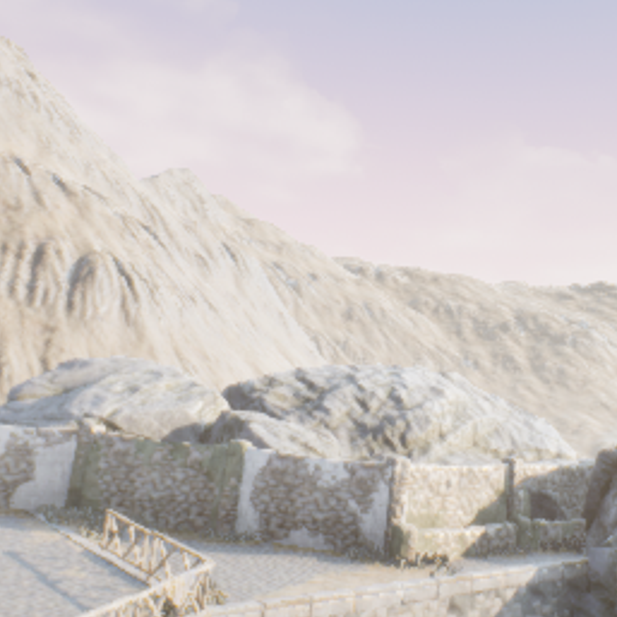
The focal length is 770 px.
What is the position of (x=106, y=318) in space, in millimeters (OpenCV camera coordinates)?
(-14443, 192, 61512)

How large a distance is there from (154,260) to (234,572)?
53061 mm

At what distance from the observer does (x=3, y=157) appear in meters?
74.5

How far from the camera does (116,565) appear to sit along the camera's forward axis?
969 inches

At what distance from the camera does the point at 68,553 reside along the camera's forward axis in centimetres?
2602

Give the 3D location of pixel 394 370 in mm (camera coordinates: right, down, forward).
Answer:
(5042, 3204, 42886)

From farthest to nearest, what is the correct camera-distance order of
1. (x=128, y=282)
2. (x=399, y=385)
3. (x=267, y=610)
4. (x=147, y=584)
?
1. (x=128, y=282)
2. (x=399, y=385)
3. (x=147, y=584)
4. (x=267, y=610)

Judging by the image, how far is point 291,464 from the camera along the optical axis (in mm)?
29118

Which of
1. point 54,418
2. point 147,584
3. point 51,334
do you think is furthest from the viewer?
point 51,334

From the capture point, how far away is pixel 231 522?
29534 millimetres

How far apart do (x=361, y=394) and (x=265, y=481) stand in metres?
10.5

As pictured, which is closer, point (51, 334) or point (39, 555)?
point (39, 555)

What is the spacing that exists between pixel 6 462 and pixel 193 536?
27.7ft

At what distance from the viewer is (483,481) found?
98.8ft

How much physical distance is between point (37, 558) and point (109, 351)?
34.4m

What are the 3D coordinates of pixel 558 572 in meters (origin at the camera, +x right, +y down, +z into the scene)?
(8.87, 9.02, 27.29)

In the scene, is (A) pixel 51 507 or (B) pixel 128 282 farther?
(B) pixel 128 282

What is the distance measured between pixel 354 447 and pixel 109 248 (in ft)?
135

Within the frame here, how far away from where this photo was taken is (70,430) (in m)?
32.6

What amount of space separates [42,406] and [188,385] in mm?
6034

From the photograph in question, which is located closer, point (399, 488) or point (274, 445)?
point (399, 488)

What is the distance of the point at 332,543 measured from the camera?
92.6 ft

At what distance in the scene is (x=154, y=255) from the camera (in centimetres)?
7587
